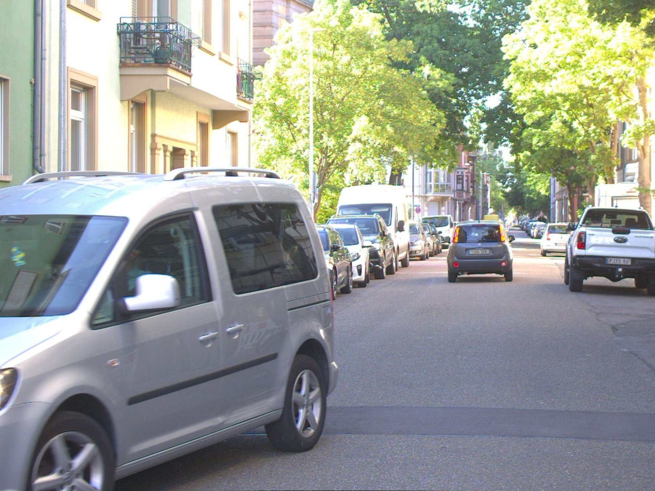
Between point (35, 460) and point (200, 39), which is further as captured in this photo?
point (200, 39)

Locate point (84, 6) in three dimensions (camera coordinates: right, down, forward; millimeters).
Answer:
(-4331, -4235, 24981)

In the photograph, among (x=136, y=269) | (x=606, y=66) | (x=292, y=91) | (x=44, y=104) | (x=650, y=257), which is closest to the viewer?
(x=136, y=269)

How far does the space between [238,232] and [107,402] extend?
1675 mm

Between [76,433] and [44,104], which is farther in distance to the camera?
[44,104]

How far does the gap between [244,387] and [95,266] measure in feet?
4.39

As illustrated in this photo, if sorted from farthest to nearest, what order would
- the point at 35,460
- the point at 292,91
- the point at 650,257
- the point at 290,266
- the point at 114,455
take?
1. the point at 292,91
2. the point at 650,257
3. the point at 290,266
4. the point at 114,455
5. the point at 35,460

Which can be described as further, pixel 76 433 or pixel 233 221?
pixel 233 221

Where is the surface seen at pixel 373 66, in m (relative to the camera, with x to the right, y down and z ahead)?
(2.06, -7.96, 62.61)

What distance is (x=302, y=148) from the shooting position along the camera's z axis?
206 ft

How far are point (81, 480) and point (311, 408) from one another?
8.59ft

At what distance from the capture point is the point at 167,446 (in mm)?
7406

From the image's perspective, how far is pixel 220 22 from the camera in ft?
105

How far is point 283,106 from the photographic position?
2355 inches

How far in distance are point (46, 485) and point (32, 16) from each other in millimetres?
17201

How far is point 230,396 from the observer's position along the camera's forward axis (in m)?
7.90

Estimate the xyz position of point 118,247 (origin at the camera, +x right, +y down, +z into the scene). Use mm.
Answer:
(-1345, 14, 9023)

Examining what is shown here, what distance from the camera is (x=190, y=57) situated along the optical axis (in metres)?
29.7

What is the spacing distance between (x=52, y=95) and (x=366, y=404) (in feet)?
42.9

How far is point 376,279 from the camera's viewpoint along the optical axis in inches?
1278

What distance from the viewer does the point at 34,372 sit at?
21.2ft

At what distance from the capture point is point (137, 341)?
23.4 ft

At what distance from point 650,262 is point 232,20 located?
11687 mm
